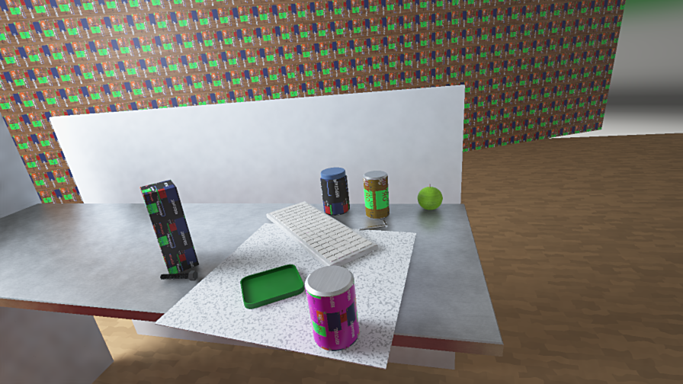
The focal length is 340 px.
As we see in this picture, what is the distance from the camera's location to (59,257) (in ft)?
2.92

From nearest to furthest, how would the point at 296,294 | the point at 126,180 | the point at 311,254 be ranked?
the point at 296,294, the point at 311,254, the point at 126,180

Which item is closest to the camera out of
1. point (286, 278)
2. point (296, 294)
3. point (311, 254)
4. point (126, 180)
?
point (296, 294)

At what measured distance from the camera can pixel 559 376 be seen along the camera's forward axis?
1358 millimetres

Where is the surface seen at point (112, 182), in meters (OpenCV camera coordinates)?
(-0.993, -0.041, 1.456)

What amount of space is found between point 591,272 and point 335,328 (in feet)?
6.79

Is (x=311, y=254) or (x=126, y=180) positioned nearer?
(x=311, y=254)

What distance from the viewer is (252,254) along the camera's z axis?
2.643 feet

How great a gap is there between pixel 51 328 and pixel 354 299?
1551 millimetres

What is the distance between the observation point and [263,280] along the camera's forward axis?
2.288 feet

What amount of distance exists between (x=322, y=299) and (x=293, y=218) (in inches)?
18.85

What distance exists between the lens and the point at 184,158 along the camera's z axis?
4.362ft

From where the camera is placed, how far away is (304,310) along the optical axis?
60.3 centimetres

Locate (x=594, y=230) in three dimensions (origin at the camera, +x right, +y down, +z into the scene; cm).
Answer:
(177.2, 26.9, 234.9)

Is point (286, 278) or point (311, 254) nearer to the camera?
point (286, 278)

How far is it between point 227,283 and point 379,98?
71.9cm

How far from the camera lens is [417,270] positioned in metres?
0.69

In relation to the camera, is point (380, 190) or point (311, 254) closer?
point (311, 254)

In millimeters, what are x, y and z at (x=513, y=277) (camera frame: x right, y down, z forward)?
(1003, 500, 1959)

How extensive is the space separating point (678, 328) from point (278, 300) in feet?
6.28

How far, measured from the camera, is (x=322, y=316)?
48.5 cm

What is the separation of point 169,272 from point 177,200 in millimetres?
168

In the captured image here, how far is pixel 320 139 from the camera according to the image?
1.18m
